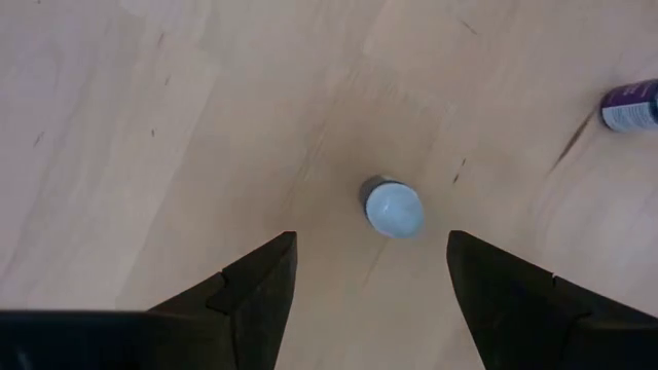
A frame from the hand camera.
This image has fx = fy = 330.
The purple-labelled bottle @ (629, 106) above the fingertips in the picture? Yes.
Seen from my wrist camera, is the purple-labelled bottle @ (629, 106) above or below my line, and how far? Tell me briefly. I'd say 1.6 inches up.
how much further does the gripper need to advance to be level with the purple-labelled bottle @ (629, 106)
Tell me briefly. Something like 1.3 inches.
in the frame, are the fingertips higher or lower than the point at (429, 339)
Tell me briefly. In the frame, the fingertips appear higher than the point at (429, 339).
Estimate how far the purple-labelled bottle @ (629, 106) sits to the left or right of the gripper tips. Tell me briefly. Maybe 4.1 inches right.
